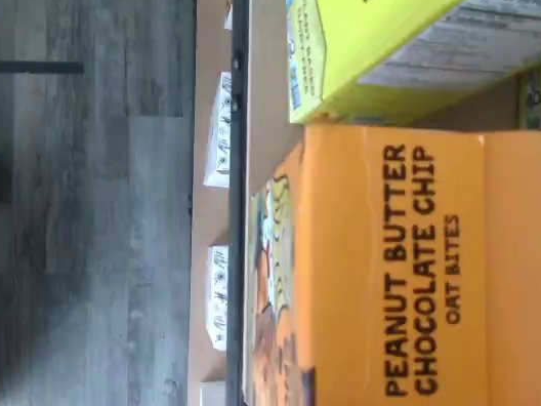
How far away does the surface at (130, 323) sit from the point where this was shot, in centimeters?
95.5cm
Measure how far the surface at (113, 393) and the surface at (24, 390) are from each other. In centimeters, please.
13.1cm
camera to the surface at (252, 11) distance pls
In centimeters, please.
27.4cm
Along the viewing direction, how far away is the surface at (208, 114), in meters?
0.928m
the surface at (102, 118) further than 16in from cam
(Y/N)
Y
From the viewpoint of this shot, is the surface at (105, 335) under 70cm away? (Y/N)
N
